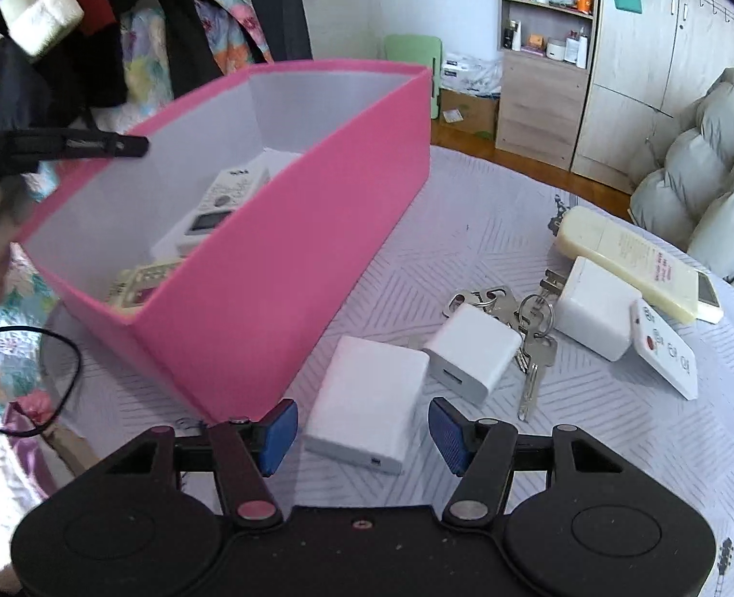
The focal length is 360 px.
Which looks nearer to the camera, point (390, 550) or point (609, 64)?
point (390, 550)

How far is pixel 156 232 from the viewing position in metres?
0.289

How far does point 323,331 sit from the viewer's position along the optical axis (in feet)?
0.711

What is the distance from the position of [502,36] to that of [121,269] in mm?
1970

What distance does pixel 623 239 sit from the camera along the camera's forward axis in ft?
0.715

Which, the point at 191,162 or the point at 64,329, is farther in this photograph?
the point at 191,162

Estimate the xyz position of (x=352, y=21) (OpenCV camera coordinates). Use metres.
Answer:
(-0.081, -1.634, 1.657)

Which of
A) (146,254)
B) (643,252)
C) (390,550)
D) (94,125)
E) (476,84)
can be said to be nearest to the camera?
(390,550)

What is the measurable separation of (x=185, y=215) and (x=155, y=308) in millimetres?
265

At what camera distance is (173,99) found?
2.389 feet

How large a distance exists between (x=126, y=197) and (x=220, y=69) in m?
0.781

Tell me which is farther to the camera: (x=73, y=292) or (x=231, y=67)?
(x=231, y=67)

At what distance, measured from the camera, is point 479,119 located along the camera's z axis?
6.118ft

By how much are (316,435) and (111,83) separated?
723mm

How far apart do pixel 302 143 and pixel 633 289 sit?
1.111ft

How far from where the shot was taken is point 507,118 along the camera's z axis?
1689 mm

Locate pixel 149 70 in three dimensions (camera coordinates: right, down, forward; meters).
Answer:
(-0.494, -0.538, 0.595)

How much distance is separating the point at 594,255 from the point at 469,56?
2081mm

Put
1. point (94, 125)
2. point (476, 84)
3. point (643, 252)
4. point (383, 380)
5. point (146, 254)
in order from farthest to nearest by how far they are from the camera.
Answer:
point (476, 84) > point (94, 125) > point (146, 254) > point (643, 252) > point (383, 380)

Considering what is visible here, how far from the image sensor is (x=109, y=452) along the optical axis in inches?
6.54

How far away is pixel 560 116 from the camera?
150.2 cm

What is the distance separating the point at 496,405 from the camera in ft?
0.592

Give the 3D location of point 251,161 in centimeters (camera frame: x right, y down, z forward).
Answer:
(-13.0, -15.6, 37.4)
